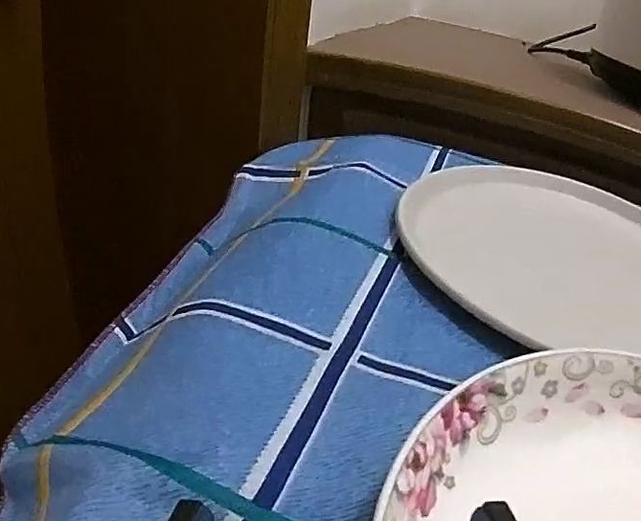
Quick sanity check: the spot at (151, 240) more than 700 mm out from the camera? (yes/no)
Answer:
no
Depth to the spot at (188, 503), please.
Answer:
Somewhere near 109 mm.
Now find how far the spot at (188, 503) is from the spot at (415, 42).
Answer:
542 mm or so.
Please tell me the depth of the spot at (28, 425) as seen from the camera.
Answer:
I'd estimate 200 mm.
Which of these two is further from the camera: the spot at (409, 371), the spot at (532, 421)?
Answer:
The spot at (409, 371) is more distant.
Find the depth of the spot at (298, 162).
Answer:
I'd say 382 mm.
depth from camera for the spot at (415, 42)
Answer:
Somewhere near 564 mm.
